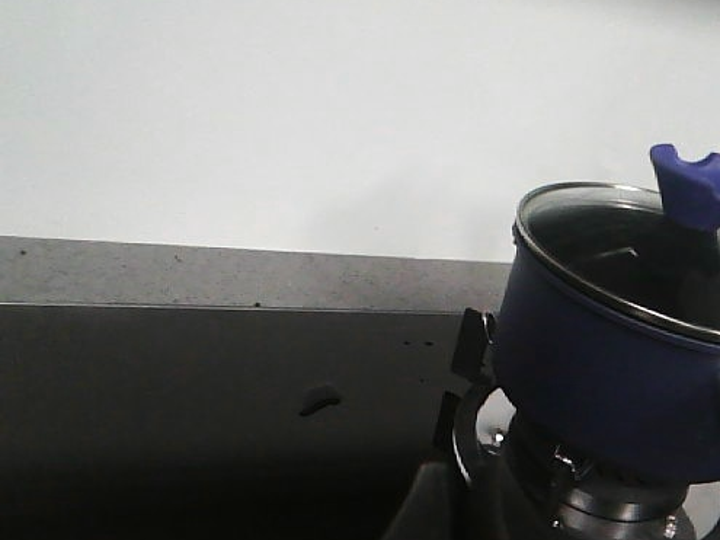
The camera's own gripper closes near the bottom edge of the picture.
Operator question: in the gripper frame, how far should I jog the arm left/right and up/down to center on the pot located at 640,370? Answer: right by 3.0 inches, down by 2.3 inches
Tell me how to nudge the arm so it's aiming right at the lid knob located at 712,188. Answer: right by 4.4 inches, up by 0.4 inches
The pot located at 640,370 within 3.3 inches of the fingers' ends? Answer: no
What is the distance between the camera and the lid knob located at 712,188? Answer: 12.6 inches
